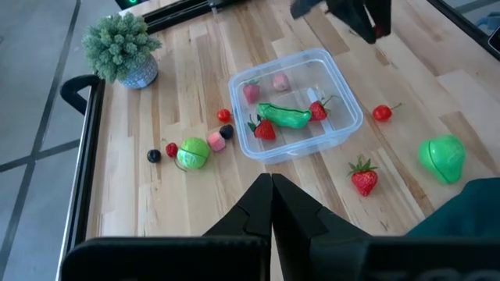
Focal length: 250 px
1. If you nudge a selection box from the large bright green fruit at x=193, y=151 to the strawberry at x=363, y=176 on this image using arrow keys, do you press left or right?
right
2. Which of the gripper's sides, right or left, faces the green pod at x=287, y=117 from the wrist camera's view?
right
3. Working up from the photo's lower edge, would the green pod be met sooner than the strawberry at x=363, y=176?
no
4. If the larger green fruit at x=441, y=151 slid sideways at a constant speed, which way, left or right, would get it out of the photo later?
left
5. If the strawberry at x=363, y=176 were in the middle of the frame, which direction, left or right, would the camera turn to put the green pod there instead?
left
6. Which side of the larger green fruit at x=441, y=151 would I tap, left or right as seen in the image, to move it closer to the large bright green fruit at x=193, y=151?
right
